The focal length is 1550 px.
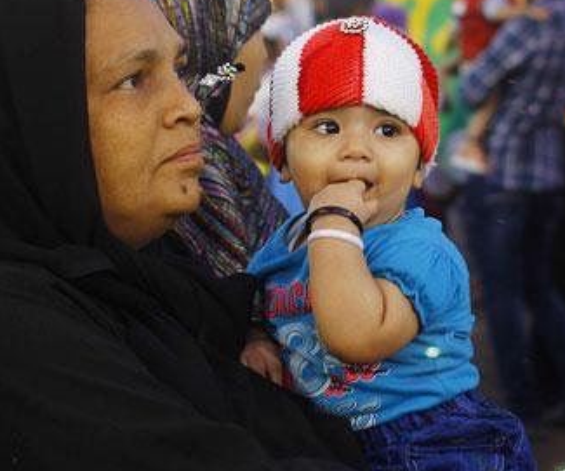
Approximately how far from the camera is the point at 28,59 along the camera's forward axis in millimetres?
1840

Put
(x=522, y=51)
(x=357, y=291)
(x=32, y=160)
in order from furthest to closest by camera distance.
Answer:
(x=522, y=51) > (x=357, y=291) > (x=32, y=160)

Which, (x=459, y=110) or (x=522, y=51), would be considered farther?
(x=459, y=110)

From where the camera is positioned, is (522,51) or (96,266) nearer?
(96,266)

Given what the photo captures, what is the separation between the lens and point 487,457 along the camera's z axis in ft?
7.41

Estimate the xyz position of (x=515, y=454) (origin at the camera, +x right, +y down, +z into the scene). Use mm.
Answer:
(344, 324, 2280)

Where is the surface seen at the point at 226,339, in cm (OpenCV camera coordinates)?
(-8, 15, 222)

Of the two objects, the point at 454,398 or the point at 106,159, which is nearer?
the point at 106,159

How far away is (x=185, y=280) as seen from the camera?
83.5 inches

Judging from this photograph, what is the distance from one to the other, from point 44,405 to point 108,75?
1.44 feet

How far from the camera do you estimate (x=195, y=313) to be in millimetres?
2119

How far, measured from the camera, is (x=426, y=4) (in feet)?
49.0

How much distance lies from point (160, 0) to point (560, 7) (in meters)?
4.43

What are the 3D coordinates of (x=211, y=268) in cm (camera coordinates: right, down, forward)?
(-12, 6, 266)

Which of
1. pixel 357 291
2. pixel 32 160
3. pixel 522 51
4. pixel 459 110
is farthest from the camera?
pixel 459 110

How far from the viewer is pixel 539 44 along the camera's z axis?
6901mm

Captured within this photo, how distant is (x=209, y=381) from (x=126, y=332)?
128 mm

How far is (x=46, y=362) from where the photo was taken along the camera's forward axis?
68.4 inches

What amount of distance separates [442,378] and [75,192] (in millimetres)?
695

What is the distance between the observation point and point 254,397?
6.89ft

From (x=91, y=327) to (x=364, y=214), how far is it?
23.7 inches

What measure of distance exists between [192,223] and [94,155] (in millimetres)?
852

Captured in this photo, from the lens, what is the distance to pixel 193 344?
2036 mm
